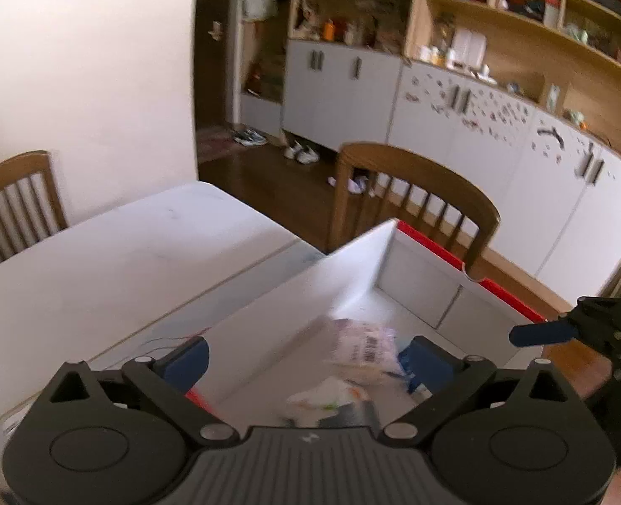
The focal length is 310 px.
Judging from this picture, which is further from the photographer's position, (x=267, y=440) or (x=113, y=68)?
(x=113, y=68)

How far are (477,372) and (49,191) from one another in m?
1.20

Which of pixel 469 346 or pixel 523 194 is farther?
pixel 523 194

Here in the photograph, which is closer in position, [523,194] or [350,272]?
[350,272]

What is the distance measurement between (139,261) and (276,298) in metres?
0.27

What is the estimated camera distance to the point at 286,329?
0.28 metres

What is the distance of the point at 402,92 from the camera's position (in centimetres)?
168.1

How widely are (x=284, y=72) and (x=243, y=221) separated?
227.9cm

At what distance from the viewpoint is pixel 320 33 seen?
207.4 cm

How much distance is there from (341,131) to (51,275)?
210.9 cm

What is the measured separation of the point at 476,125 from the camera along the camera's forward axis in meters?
1.45

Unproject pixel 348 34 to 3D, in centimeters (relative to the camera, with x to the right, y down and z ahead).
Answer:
(29.3, -169.1, 197.4)

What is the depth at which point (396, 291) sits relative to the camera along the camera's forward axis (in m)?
0.39

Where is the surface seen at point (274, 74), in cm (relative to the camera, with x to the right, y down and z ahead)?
(-31.0, -153.1, 236.3)

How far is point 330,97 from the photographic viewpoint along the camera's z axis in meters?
2.07

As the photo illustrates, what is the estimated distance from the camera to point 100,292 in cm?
34.6

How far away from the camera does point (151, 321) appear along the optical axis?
0.33 meters

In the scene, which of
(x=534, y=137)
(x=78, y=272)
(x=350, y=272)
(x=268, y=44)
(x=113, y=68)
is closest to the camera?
(x=350, y=272)

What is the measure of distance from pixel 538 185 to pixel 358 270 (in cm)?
159.2

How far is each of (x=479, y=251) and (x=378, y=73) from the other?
5.137ft

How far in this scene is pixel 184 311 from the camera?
346 millimetres

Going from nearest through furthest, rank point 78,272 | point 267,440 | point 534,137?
point 267,440 → point 78,272 → point 534,137

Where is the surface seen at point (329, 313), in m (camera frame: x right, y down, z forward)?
(0.021, 0.067, 0.342)
